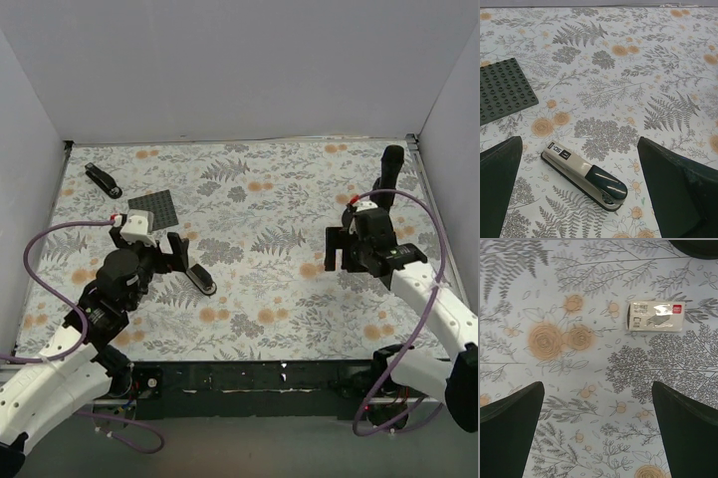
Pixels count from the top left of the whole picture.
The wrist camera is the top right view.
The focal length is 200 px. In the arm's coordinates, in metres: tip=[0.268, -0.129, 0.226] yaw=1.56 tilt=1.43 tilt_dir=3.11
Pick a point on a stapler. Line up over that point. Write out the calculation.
Stapler: at (583, 175)
Where the gripper would land: (559, 194)
Gap right in the image ~ 0.029 m
Gap up in the image ~ 0.018 m
Image right, in the arm's axes = (cos(yaw), sin(yaw)) = (cos(1.56), sin(1.56)) = (0.011, 1.000)
Image up, in the arm's axes = (-sin(yaw), cos(yaw)) = (-1.000, 0.011)
Move = gap right * image right + gap up * image up = 0.029 * (0.011, 1.000) + 0.018 * (-1.000, 0.011) = (-0.018, 0.029) m
New position = tip + move = (0.268, -0.129) + (-0.018, 0.029) = (0.250, -0.100) m
Length of the move = sqrt((-0.018)**2 + 0.029**2) = 0.034 m
Lined up before the move (within 0.02 m)? 0.034 >= 0.02, so no
